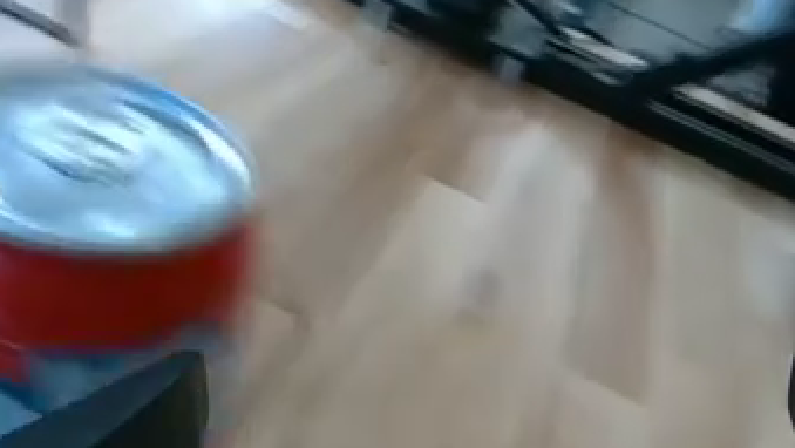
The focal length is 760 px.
How far off is the silver lid from the fingertips in each gripper direction in cm? Format: JSON Use signs: + is right and down and forward. -> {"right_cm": -7.1, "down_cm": -2.9, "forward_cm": 2.4}
left or right for the red can
Format: JSON -> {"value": "left"}
